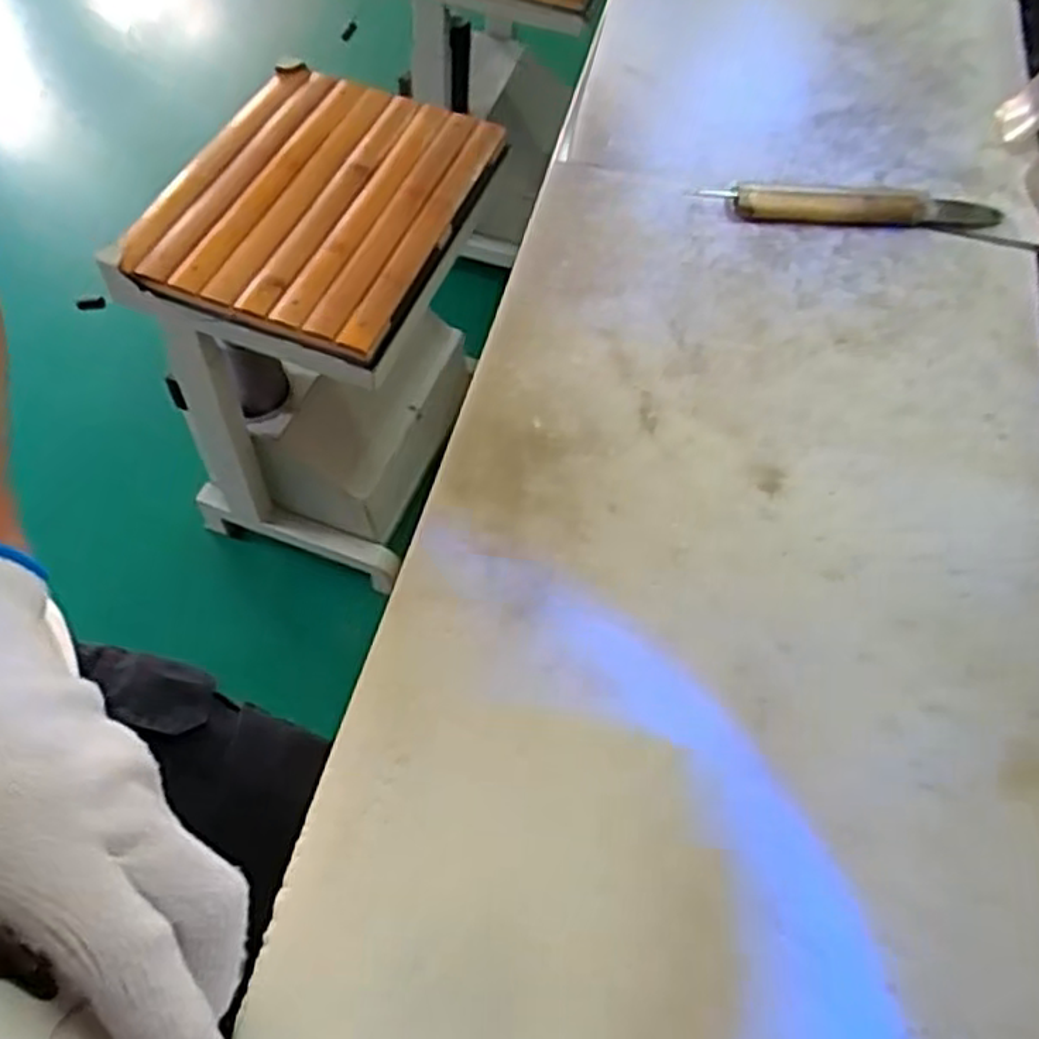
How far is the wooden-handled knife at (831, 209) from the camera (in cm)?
52.3
